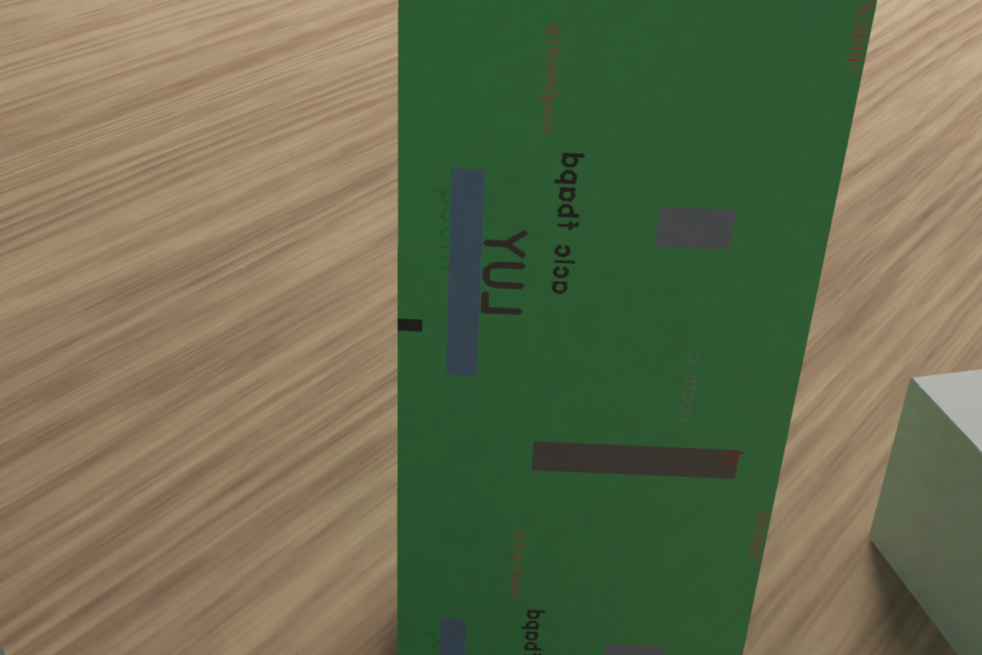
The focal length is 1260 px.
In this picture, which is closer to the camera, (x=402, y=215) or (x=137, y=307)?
(x=402, y=215)

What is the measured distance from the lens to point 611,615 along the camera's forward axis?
242 mm

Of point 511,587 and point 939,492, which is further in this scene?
point 939,492

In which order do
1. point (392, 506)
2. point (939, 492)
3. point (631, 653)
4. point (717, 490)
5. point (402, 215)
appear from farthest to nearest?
point (392, 506)
point (939, 492)
point (631, 653)
point (717, 490)
point (402, 215)

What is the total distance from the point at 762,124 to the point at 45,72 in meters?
0.530

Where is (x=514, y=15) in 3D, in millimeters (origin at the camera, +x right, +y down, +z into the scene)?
(3, -45, 180)

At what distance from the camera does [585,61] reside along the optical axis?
18.4 centimetres

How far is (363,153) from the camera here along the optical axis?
0.569m

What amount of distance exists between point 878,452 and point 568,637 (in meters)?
0.184

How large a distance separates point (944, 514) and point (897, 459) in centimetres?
2.3

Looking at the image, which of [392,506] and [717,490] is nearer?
[717,490]

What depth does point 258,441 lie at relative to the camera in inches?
15.21

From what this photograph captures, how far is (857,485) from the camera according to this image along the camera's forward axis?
38.0 cm

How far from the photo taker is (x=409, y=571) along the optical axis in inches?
9.33

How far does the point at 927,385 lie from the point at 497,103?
7.33 inches

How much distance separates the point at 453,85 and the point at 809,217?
5.9 centimetres

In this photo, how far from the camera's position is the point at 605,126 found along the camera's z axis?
0.620 feet

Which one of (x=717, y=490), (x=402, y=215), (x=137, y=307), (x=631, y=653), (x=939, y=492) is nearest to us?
(x=402, y=215)

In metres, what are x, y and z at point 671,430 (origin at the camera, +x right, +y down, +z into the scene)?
(0.031, 0.018, 0.219)

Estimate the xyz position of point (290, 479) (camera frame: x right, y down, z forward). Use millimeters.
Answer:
(-59, 45, 371)

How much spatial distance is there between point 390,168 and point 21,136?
16.9 centimetres

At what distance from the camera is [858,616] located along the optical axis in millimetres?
333

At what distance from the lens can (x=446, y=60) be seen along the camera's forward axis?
0.604 ft
